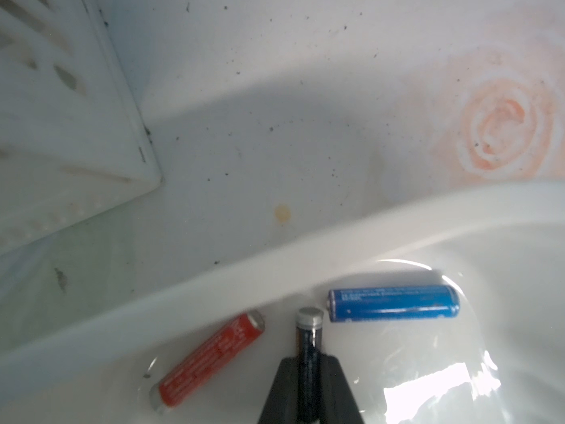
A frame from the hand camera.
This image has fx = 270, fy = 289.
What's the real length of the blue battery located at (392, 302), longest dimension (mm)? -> 43
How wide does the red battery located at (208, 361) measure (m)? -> 0.010
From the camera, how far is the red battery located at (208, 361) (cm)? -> 8.9
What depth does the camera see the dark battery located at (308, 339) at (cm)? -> 8.8
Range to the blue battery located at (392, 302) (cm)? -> 8.8
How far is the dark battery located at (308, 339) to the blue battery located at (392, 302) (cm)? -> 2.9
